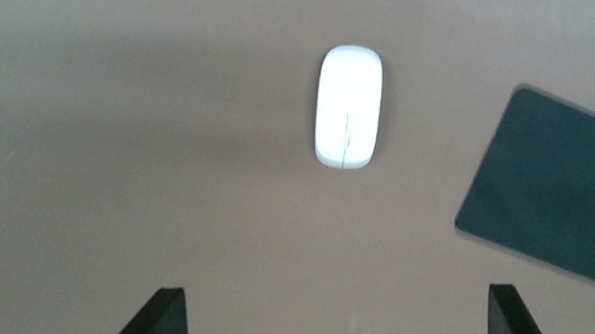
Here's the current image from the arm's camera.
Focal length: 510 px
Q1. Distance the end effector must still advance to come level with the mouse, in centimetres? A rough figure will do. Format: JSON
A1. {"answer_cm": 32}

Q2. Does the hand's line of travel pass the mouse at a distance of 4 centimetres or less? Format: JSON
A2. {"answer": false}

